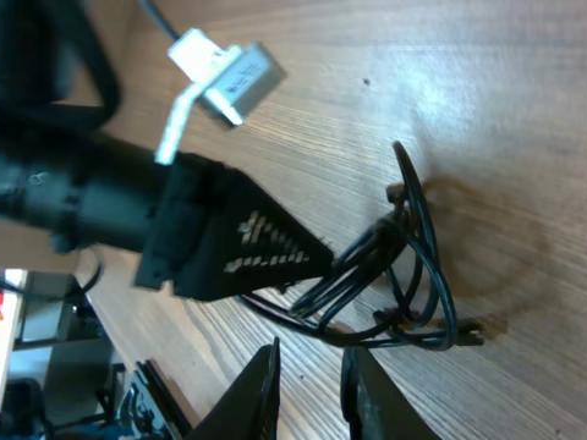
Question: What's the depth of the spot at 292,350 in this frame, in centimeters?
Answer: 36.4

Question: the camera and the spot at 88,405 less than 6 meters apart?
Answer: yes

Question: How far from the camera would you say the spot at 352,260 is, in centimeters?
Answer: 23.9

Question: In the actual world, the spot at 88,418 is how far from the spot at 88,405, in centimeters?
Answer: 8.4

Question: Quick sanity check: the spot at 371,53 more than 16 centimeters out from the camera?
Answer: yes

